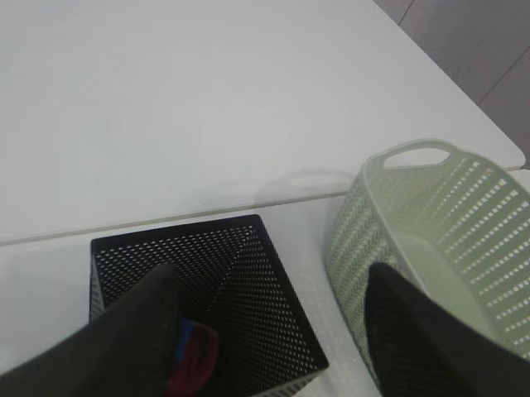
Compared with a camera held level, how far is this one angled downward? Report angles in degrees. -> 45
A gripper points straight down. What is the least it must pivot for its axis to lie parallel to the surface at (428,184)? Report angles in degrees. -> 10
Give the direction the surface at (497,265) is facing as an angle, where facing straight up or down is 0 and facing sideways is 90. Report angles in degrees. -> 84
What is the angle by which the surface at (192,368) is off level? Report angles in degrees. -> 8
